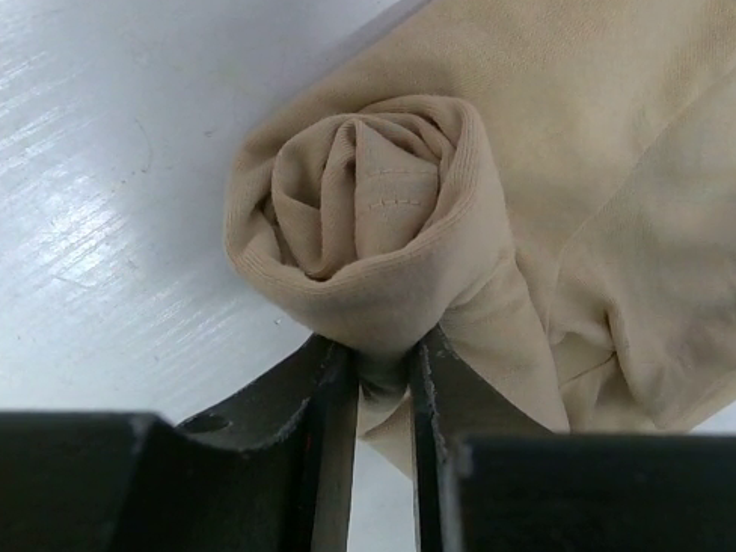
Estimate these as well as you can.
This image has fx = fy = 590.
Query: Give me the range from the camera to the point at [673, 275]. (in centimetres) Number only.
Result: 19.4
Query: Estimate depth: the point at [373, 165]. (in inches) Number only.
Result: 4.9
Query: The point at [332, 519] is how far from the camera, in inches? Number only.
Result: 3.6
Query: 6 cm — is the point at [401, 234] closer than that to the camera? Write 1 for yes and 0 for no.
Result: 0
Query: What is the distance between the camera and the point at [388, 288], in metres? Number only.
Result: 0.119
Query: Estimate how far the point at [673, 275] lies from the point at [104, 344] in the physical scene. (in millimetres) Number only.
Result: 176
